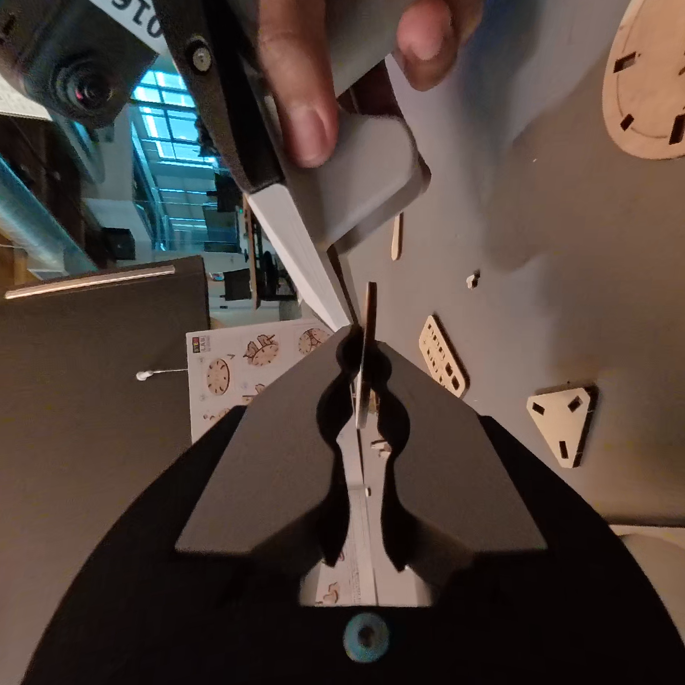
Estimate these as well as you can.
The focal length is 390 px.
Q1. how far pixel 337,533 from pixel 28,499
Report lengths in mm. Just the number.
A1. 530

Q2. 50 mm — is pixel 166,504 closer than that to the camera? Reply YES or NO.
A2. NO

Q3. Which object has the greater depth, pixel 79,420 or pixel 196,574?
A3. pixel 79,420

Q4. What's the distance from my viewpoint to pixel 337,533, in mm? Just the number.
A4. 69

